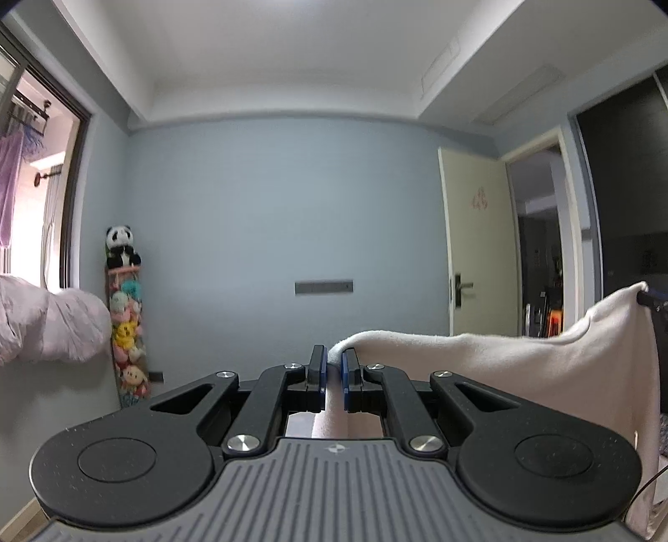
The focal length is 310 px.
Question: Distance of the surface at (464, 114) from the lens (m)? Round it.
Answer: Roughly 2.2 meters from the viewpoint.

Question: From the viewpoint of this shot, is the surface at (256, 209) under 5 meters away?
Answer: Yes

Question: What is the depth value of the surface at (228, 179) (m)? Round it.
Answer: I'd say 2.1 meters.

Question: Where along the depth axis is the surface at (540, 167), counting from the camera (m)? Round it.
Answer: Somewhere near 2.5 meters.

